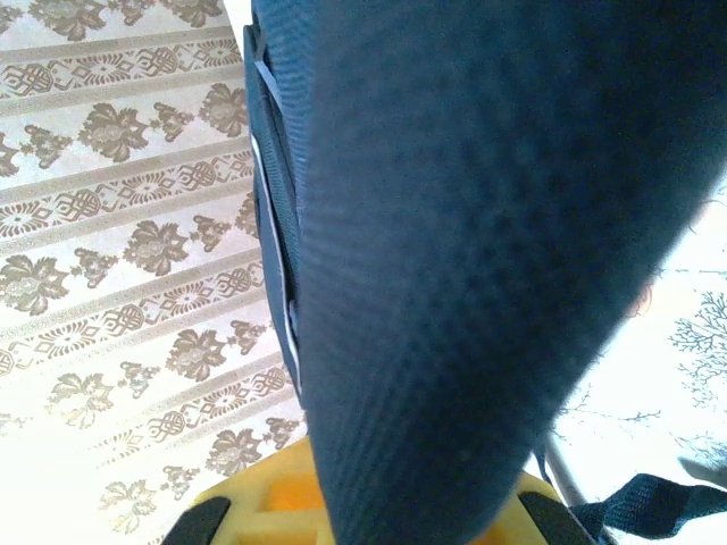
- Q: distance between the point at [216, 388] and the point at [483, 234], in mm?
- ~580mm
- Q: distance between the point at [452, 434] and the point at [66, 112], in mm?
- ~598mm
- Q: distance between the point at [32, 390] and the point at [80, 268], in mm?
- ~142mm
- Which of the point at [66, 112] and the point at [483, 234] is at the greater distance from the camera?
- The point at [66, 112]
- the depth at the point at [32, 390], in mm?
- ~484mm
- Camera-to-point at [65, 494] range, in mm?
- ~498mm
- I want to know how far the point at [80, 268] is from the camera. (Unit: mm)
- ~502mm
